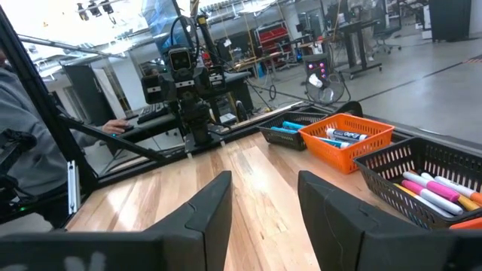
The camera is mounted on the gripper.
Question: Sideways adjustment for the orange basket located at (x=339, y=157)?
Answer: 15.5cm to the right

Question: If the end effector travels 58cm straight along where it's pointed, does it stop short of the orange basket? Return a boolean.
Answer: False

